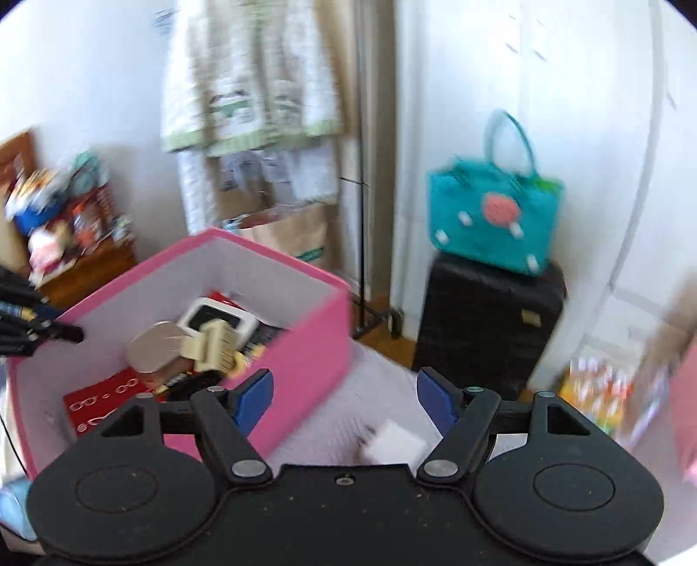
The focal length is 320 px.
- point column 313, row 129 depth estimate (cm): 96.0
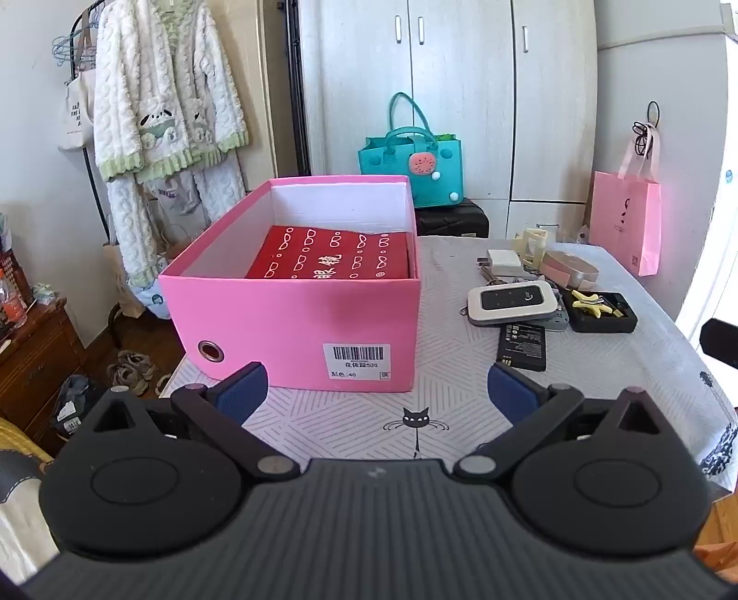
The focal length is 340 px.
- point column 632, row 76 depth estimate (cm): 72.8
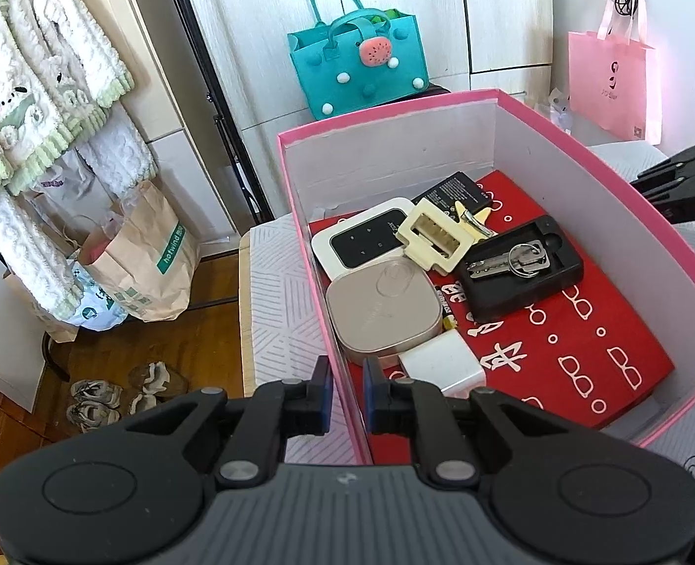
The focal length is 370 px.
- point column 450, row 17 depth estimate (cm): 81.4
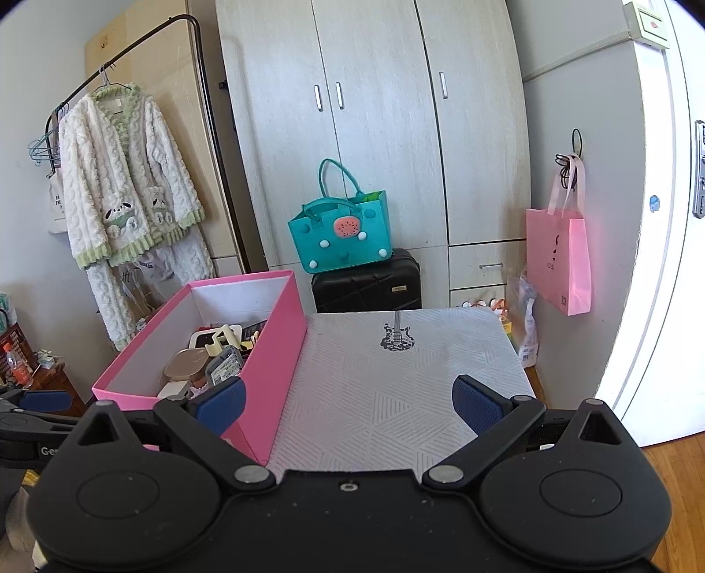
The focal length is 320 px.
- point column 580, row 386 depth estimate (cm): 78.9
